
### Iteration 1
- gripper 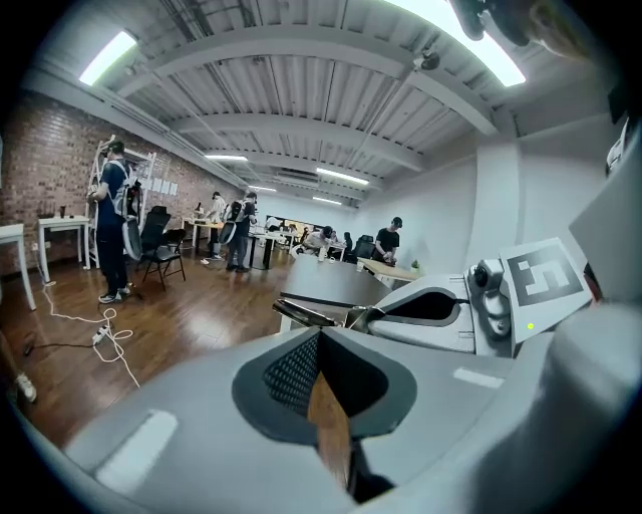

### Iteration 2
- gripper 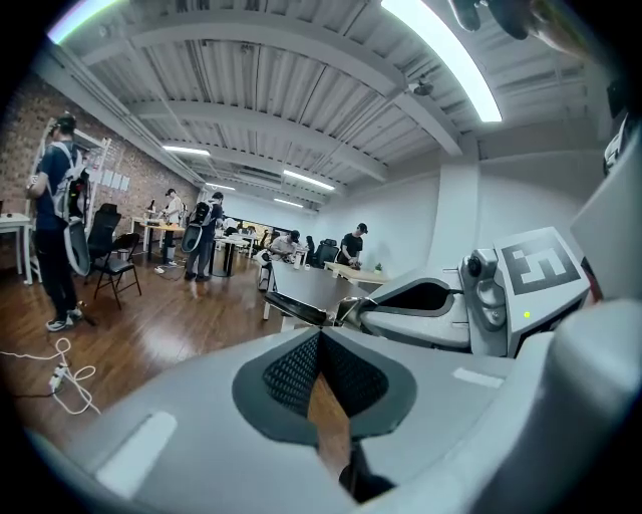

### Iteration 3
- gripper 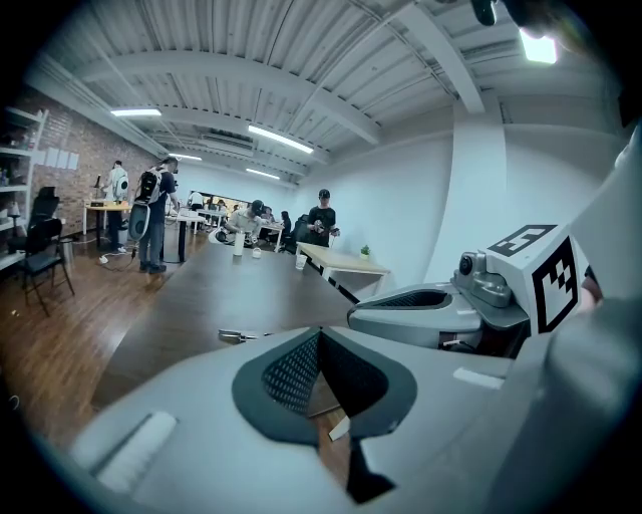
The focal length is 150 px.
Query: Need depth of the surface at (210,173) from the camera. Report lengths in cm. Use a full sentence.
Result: From where the picture was taken, the surface at (210,173) is about 466 cm away.
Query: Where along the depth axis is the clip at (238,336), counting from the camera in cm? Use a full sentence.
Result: The photo places the clip at (238,336) at a depth of 34 cm.
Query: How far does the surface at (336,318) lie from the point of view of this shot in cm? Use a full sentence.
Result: The range from the camera to the surface at (336,318) is 56 cm.
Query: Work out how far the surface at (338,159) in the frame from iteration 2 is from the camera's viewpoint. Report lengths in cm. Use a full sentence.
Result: The camera sees the surface at (338,159) in the frame from iteration 2 at a depth of 261 cm.
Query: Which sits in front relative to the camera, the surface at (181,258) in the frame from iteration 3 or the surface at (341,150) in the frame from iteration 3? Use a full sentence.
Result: Looking at the surface at (181,258) in the frame from iteration 3 and the surface at (341,150) in the frame from iteration 3, what sits nearer the lens is the surface at (181,258) in the frame from iteration 3.
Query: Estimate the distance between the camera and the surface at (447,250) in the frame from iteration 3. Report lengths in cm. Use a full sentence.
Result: The photo places the surface at (447,250) in the frame from iteration 3 at a depth of 117 cm.
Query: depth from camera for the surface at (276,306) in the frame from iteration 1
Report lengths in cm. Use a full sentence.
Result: Relative to the camera, the surface at (276,306) in the frame from iteration 1 sits at a depth of 14 cm.
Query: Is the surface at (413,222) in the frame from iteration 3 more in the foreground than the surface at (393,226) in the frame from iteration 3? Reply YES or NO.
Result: YES
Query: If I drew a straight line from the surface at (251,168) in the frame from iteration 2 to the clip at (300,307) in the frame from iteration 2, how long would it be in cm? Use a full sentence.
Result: Going straight from the surface at (251,168) in the frame from iteration 2 to the clip at (300,307) in the frame from iteration 2 covers 556 cm.
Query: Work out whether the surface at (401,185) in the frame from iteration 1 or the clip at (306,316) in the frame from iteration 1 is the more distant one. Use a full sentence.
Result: Comparing the surface at (401,185) in the frame from iteration 1 with the clip at (306,316) in the frame from iteration 1, the object at greater depth is the surface at (401,185) in the frame from iteration 1.
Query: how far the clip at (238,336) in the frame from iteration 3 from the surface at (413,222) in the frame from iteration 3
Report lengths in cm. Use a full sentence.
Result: The segment joining the clip at (238,336) in the frame from iteration 3 and the surface at (413,222) in the frame from iteration 3 has a length of 203 cm.
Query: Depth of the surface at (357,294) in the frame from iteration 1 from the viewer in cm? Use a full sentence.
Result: In camera coordinates, the surface at (357,294) in the frame from iteration 1 has a depth of 91 cm.
